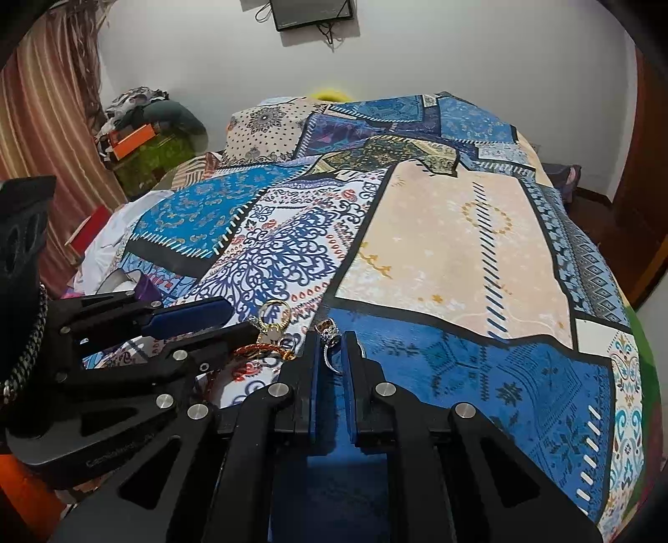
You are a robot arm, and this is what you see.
[request] What depth does the camera see the point at x=301, y=218 at? Answer in centimeters. Use a full sentence.
[reply] Judging by eye, the point at x=301, y=218 is 20.7 centimeters from the camera.
[request] Distance from camera: which is greater, the point at x=456, y=377 or the point at x=351, y=54? Use a full sentence.
[reply] Of the point at x=456, y=377 and the point at x=351, y=54, the camera is farther from the point at x=351, y=54.
[request] Depth to the point at x=135, y=357, please. Answer in centimeters. Use a full sentence.
[reply] The camera sees the point at x=135, y=357 at a depth of 13.7 centimeters.
[request] How far would I have to move to get from the point at x=301, y=218 to the point at x=445, y=242 in a straight line? Answer in centimeters. Use a full sentence.
[reply] The segment joining the point at x=301, y=218 and the point at x=445, y=242 has a length of 11.7 centimeters.
[request] depth check: the point at x=352, y=408 vs the point at x=445, y=242, which is farther
Use a full sentence.
[reply] As for the point at x=352, y=408 and the point at x=445, y=242, the farther away is the point at x=445, y=242.
